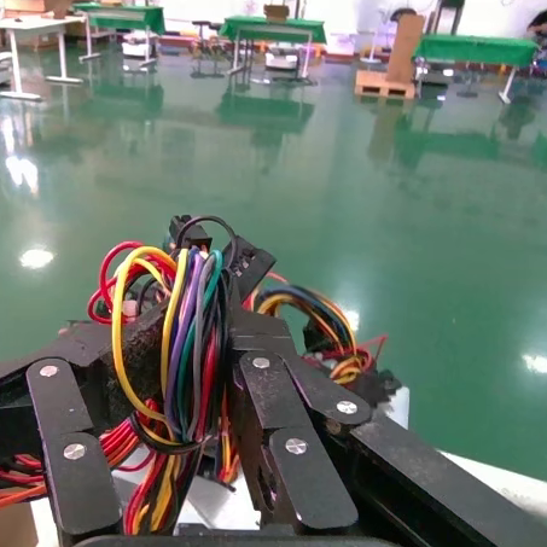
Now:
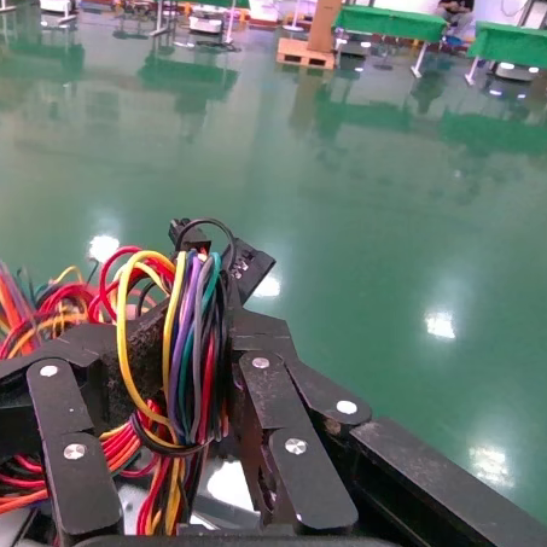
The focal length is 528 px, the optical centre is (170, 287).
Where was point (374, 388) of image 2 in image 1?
[466, 421]
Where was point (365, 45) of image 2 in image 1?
[447, 73]
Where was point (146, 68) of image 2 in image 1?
[223, 105]
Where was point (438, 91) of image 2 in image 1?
[530, 116]
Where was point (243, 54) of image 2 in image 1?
[319, 88]
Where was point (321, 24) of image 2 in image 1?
[401, 55]
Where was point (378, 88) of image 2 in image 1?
[463, 116]
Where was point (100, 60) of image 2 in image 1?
[178, 100]
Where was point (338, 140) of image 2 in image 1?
[420, 169]
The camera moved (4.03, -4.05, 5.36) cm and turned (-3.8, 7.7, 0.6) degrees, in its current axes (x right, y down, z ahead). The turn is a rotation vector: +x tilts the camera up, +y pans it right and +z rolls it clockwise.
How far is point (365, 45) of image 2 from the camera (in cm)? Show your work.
Match in image 1: (447, 73)
Lens distortion: small
Corrected for the turn = (447, 73) rotated by (3.8, -7.7, -0.6) degrees = (366, 43)
Parallax in y = 43 - 45 = -2 px, too small to triangulate
Depth ≈ 675.1 cm
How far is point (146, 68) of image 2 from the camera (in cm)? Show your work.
Match in image 1: (223, 105)
Lens distortion: small
Corrected for the turn = (223, 105) rotated by (3.8, -7.7, -0.6) degrees = (150, 65)
Parallax in x = 150 - 146 = 4 px, too small to triangulate
Depth ≈ 509.2 cm
